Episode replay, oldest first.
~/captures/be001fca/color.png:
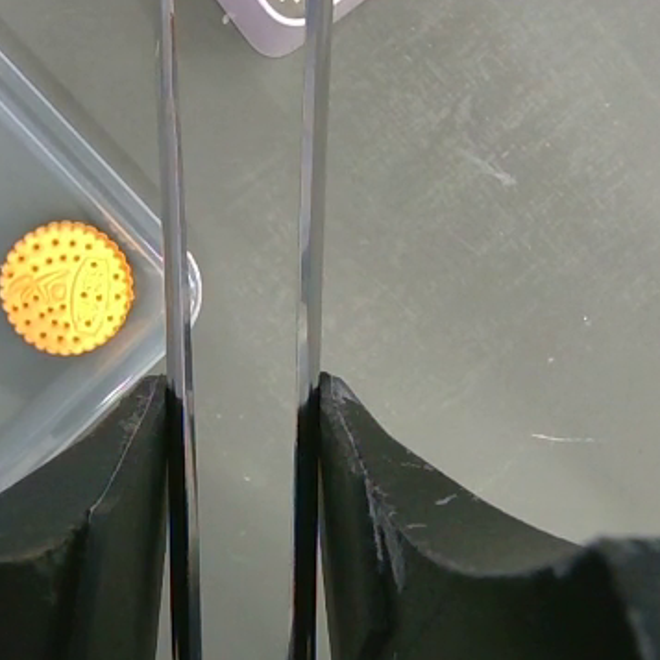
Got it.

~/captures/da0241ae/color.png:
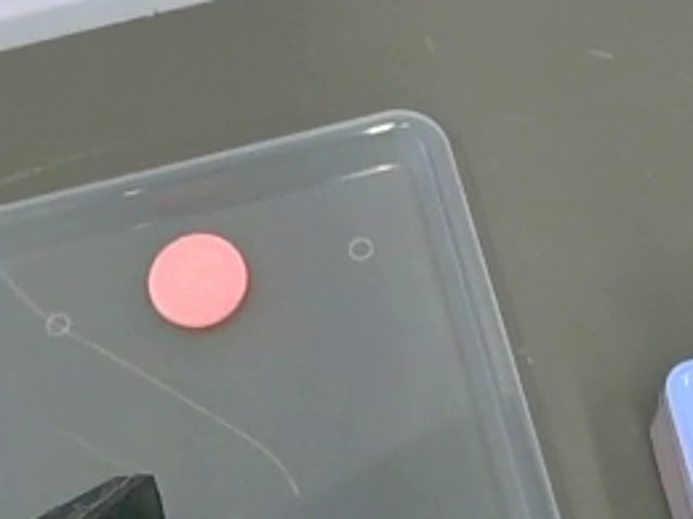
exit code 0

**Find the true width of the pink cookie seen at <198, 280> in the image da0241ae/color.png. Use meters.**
About 0.047 m, judging by the image.

